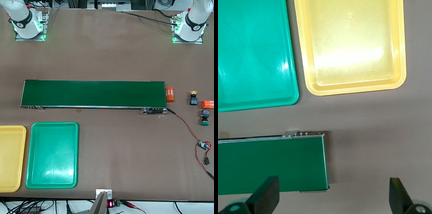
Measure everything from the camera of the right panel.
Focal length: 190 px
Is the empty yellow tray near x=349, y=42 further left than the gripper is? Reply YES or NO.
NO
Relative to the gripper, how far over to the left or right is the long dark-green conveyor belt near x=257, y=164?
Something like 22.6 cm to the left.
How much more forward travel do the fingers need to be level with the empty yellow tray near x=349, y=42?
36.5 cm from the fingertips.
